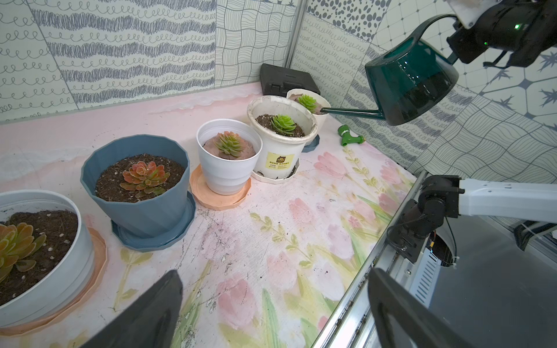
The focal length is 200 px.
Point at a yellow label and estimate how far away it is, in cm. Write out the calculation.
Pixel: (279, 162)
Endpoints: (266, 160), (291, 162)
Apparent size = √((291 - 266)² + (162 - 160)²) = 25 px
Real size ≈ 5.9 cm
Depth = focal length × real size / apparent size = 200 × 5.9 / 25 = 47.2 cm
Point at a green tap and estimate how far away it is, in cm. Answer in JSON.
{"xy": [347, 139], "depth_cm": 69.8}
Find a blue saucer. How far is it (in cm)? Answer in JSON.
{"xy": [155, 243], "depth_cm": 33.8}
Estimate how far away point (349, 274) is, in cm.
39.4
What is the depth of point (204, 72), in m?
0.710
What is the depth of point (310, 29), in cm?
84.6
